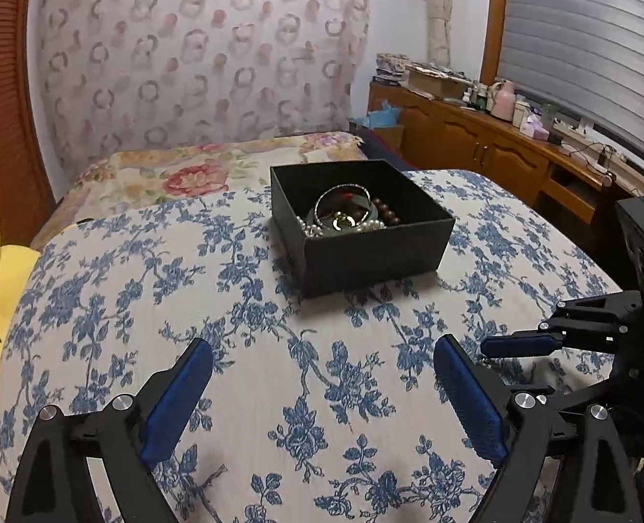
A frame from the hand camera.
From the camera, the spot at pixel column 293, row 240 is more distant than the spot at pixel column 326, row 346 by 1.3 in.
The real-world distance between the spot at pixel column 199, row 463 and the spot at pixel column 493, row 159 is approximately 63.1 in.
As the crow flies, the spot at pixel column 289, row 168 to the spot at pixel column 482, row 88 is 74.4 in.
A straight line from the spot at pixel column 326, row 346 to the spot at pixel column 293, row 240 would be 3.3 in long.
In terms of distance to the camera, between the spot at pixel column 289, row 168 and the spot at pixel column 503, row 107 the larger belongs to the spot at pixel column 503, row 107.
